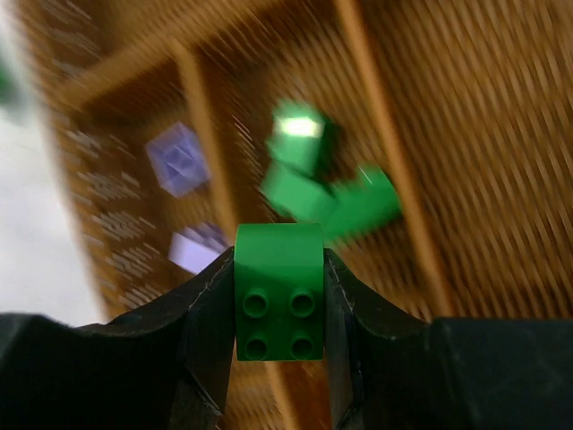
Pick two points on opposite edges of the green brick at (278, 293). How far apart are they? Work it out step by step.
True size ≈ 4.9 cm
Endpoints: (278, 224), (278, 360)
Apparent size = 360 − 224 = 136 px
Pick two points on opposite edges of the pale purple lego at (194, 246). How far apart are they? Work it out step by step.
True size ≈ 3.3 cm
Endpoints: (175, 263), (216, 227)
Apparent size = √((216 − 175)² + (263 − 227)²) = 55 px
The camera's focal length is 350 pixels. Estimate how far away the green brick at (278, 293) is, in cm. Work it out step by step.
Distance = focal length × true size / apparent size = 350 × 4.9 / 136 = 12.6 cm
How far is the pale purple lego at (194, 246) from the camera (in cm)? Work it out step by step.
Distance = focal length × true size / apparent size = 350 × 3.3 / 55 = 21.0 cm
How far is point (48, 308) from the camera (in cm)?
31.3
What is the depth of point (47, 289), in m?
0.311
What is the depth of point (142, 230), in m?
0.242
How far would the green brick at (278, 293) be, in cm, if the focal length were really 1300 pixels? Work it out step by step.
Distance = focal length × true size / apparent size = 1300 × 4.9 / 136 = 46.8 cm
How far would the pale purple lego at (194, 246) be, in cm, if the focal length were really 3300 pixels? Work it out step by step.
Distance = focal length × true size / apparent size = 3300 × 3.3 / 55 = 198.0 cm
